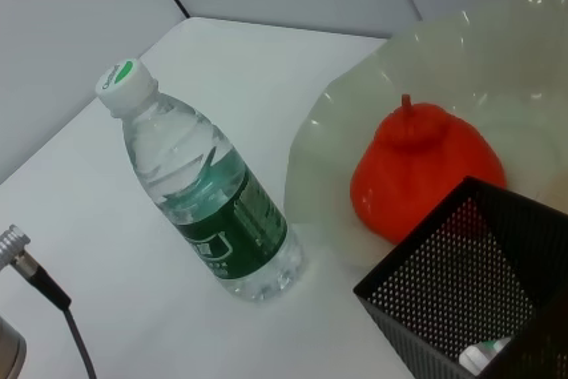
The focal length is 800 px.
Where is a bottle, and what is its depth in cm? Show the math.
Location: (204, 201)
Edges: (113, 67), (281, 291)
Size in pixels = √((281 - 113)² + (291 - 67)²) = 280 px
Actual size ≈ 18.0 cm
Depth = focal length × actual size / size in pixels = 800 × 18.0 / 280 = 51.4 cm
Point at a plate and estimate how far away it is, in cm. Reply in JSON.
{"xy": [520, 61], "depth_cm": 51.8}
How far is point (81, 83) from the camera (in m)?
0.940
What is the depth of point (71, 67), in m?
0.930
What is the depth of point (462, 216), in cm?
34.1
